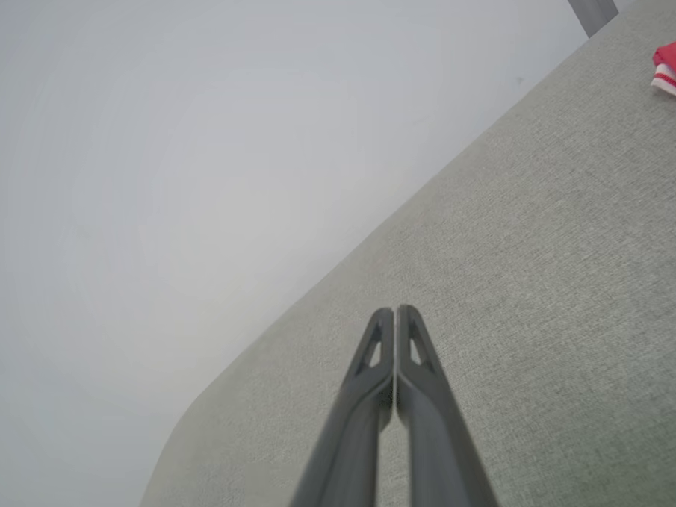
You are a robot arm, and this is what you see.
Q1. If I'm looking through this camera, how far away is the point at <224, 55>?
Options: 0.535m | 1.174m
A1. 0.535m

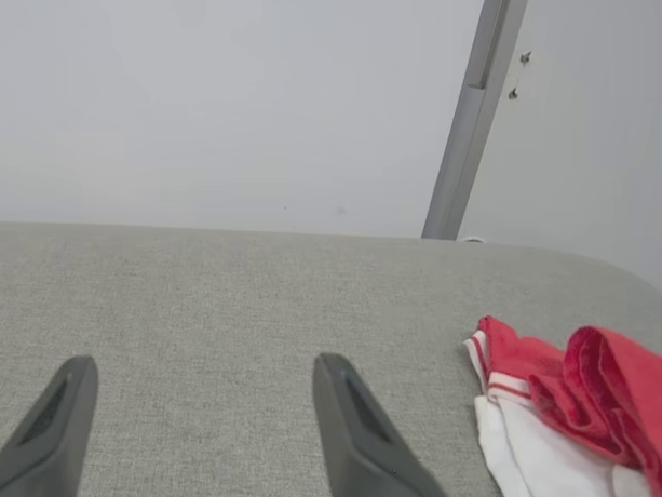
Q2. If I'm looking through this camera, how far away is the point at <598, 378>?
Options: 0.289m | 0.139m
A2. 0.289m

